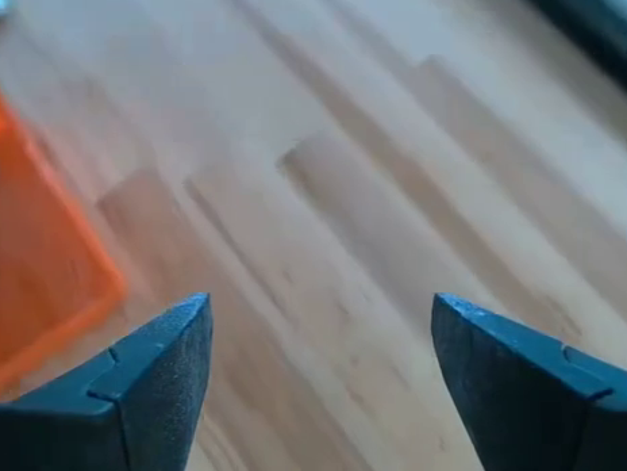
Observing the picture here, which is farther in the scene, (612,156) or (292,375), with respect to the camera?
(612,156)

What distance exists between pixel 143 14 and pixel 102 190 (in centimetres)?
11.4

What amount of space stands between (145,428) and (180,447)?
0.020 meters

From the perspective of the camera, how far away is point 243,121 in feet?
0.814

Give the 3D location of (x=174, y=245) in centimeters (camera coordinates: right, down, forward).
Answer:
(-7.4, 0.5, 22.9)

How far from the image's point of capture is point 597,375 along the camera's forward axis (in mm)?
68

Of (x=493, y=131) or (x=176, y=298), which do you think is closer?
(x=176, y=298)

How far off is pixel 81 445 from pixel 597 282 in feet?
0.856

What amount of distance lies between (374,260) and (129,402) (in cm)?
18.4

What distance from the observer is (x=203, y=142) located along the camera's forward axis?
0.244 m

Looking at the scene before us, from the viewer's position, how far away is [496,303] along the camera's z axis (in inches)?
9.21

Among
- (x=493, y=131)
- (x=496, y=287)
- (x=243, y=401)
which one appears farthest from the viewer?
(x=493, y=131)

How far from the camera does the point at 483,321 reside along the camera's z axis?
3.54 inches

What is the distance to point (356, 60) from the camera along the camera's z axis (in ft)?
0.858

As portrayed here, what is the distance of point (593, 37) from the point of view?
26.3cm

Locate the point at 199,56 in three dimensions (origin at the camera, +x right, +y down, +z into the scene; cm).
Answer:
(-6.8, -10.6, 25.6)

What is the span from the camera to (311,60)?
0.852 ft

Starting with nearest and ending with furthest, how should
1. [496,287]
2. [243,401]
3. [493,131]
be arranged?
[243,401] → [496,287] → [493,131]

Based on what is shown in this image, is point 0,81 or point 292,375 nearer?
point 292,375

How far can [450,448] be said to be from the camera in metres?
0.216

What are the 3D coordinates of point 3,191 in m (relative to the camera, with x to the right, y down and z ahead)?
(-0.169, -0.024, 0.228)

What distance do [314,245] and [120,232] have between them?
0.104 meters

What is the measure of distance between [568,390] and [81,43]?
0.955 feet
